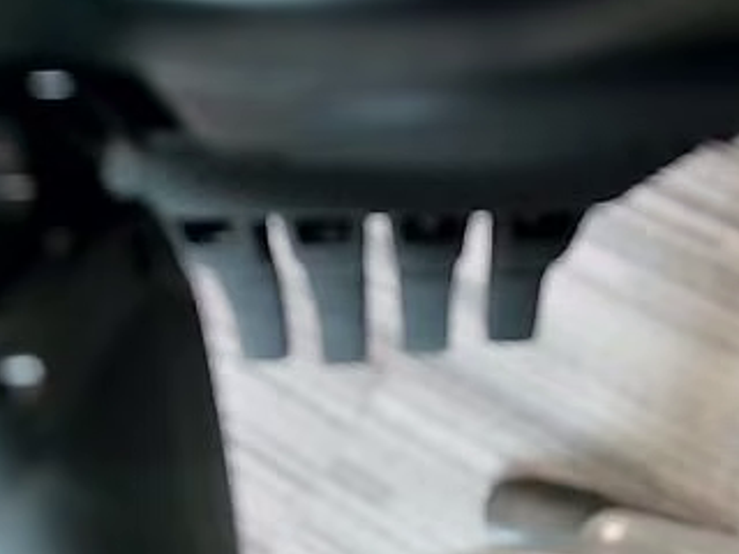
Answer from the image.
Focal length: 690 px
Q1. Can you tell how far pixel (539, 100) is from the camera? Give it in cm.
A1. ~6.2 cm

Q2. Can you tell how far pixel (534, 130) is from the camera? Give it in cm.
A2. ~6.6 cm

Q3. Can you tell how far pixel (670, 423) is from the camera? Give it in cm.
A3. ~57.1 cm

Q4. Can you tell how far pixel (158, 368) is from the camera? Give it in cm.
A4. ~7.7 cm

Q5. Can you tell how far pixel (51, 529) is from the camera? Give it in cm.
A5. ~6.5 cm

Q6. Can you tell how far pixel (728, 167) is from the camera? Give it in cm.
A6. ~60.0 cm

